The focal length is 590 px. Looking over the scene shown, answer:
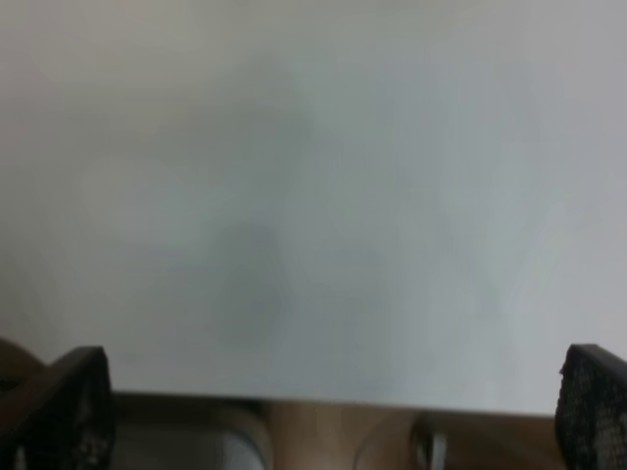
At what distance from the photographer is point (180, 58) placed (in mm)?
319

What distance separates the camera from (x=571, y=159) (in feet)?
1.023

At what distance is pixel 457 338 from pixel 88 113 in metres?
0.232

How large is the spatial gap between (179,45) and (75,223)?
111mm

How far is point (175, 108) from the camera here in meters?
0.318

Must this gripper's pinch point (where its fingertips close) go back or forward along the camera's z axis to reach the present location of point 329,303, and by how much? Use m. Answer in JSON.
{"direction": "forward", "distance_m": 0.199}

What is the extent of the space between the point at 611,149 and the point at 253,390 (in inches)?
9.02

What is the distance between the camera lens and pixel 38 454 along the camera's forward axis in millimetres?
90

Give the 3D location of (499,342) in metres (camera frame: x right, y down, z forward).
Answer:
(0.100, 0.055, 0.317)

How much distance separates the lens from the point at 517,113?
313 mm

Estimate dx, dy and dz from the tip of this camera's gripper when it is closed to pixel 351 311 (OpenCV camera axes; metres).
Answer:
(0.017, 0.009, 0.198)

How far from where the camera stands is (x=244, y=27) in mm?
318

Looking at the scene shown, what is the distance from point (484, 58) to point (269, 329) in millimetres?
184

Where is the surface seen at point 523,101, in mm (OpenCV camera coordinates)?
(112, -73, 314)

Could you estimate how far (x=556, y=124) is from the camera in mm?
313

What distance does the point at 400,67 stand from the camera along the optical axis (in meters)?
0.316

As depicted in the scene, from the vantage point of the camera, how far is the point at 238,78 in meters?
0.318

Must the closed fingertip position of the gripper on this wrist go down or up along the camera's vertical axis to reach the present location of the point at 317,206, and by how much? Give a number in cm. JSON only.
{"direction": "up", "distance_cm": 4.8}

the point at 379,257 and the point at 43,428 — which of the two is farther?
the point at 379,257

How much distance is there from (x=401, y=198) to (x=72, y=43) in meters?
0.195

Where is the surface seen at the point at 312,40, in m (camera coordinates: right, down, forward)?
(0.000, -0.106, 0.317)

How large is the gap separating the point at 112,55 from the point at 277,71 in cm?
8.9

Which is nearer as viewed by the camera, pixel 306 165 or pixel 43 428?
pixel 43 428

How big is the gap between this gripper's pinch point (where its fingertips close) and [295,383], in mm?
210
